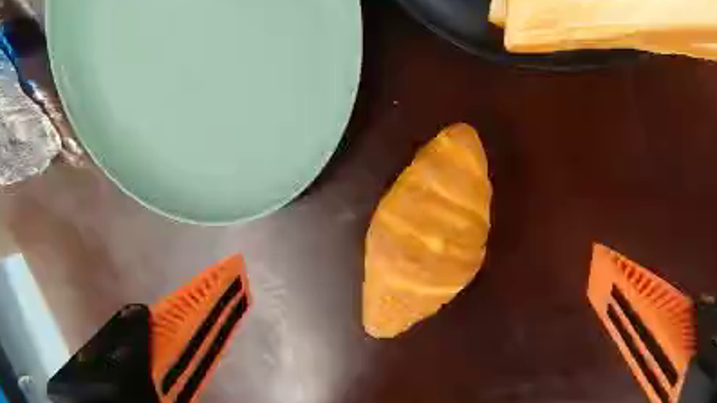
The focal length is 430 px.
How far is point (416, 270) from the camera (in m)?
0.236
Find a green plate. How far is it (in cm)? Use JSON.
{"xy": [204, 2], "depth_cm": 29.1}
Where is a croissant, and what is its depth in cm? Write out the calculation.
Pixel: (427, 241)
Edge pixels: (422, 318), (433, 141)
Apparent size = √((433 − 422)² + (318 − 141)²) = 177 px
Actual size ≈ 10.4 cm
Distance = focal length × actual size ÷ apparent size = 430 × 10.4 ÷ 177 = 25.3 cm
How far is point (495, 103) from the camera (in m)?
0.252
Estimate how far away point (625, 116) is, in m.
0.232
